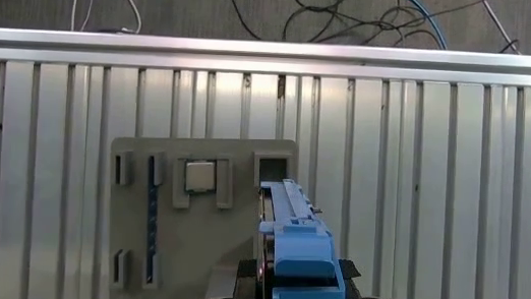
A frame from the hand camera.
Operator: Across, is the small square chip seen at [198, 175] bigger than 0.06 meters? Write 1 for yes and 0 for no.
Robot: 0
